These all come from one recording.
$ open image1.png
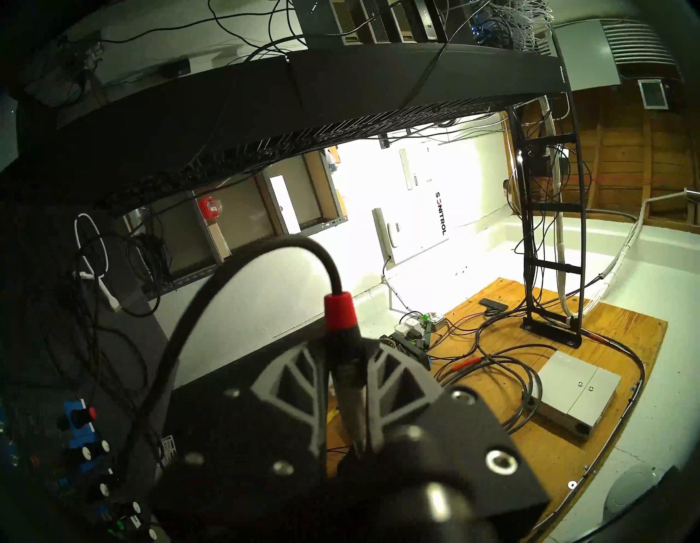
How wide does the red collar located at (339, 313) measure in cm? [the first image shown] 1.3 centimeters
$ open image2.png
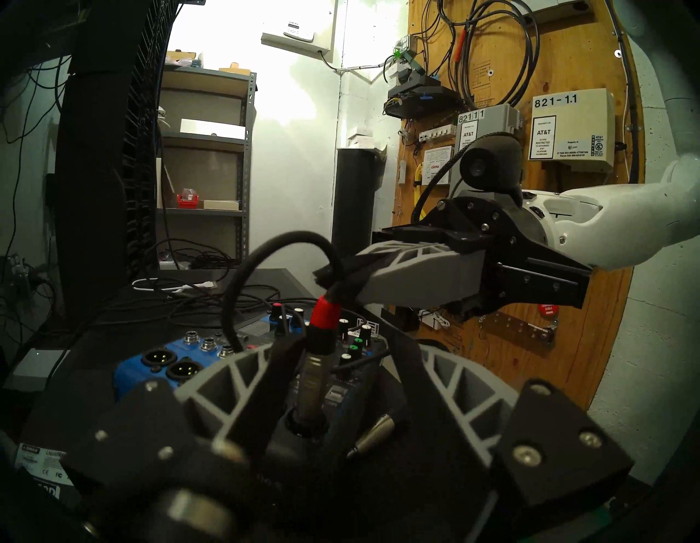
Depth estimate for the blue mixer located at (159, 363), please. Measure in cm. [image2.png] 15.5 centimeters
